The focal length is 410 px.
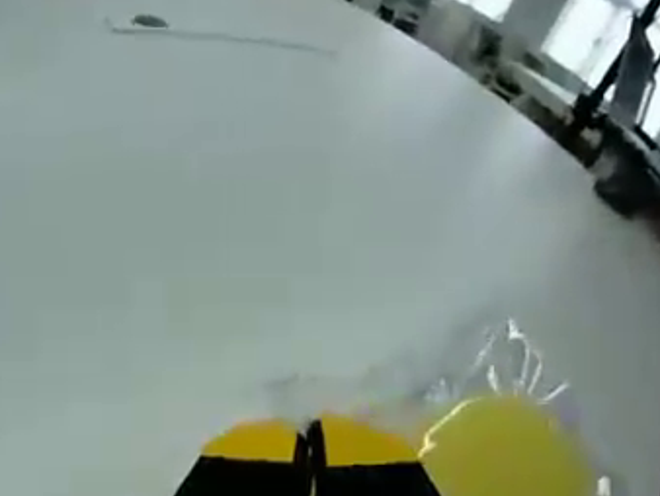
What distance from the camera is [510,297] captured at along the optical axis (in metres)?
0.26

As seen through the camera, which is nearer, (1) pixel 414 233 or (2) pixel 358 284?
(2) pixel 358 284

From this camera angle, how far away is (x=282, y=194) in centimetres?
23.4

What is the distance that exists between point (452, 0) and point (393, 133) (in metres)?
4.54

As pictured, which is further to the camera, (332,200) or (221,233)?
(332,200)

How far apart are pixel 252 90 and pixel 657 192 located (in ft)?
2.43

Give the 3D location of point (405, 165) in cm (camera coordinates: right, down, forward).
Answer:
(6.2, -6.7, 33.0)

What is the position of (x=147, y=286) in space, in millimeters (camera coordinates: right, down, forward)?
(-73, 16, 154)

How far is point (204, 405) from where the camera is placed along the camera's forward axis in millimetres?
130

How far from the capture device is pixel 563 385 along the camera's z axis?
0.692ft

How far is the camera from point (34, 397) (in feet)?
0.34

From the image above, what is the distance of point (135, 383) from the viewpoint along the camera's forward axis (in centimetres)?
12.4

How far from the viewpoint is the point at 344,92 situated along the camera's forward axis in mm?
400

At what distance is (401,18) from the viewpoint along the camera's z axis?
373.6cm

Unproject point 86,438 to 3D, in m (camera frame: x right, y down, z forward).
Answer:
(-0.075, 0.061, 0.103)

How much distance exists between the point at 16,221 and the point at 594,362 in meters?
0.35

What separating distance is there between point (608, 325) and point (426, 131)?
263mm

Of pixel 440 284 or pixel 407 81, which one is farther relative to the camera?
pixel 407 81

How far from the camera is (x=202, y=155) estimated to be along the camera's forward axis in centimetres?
22.9

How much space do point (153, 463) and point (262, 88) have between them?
30.1 cm

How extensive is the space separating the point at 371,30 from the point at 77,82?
0.68 m

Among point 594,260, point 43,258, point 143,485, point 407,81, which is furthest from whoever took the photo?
point 407,81

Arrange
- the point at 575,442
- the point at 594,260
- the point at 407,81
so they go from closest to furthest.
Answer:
the point at 575,442 → the point at 594,260 → the point at 407,81
